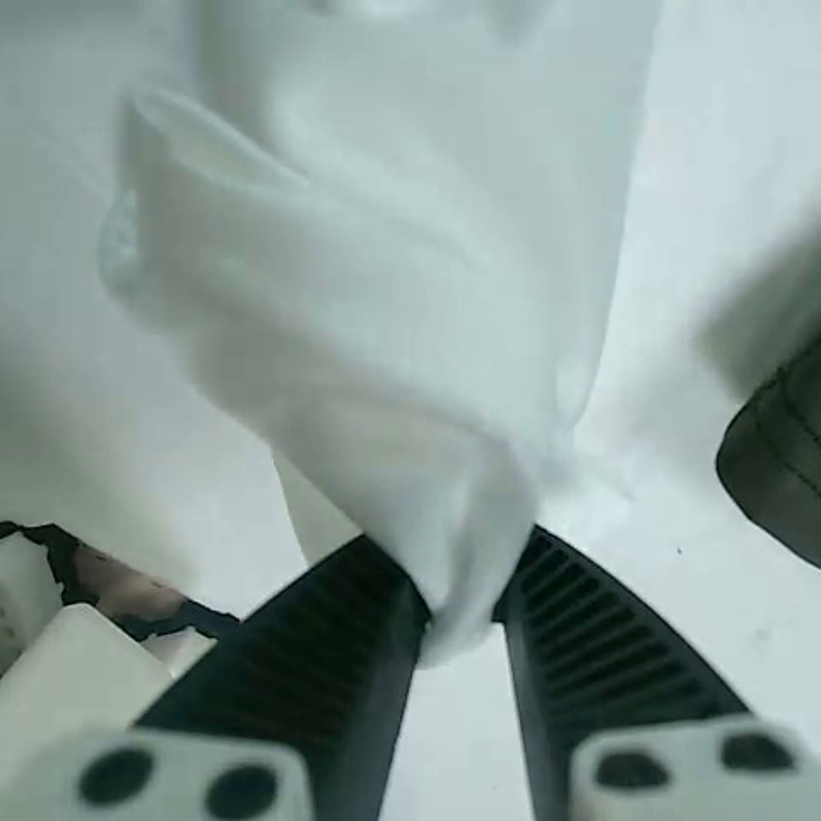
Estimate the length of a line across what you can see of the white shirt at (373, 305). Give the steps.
Actual size: about 10.8 cm
Edges: (101, 260), (602, 343)
Size in the image = sqrt((602 - 101)^2 + (343 - 260)^2) = 508 px
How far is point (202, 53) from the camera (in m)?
0.135
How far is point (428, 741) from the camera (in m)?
0.233
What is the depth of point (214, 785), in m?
0.070
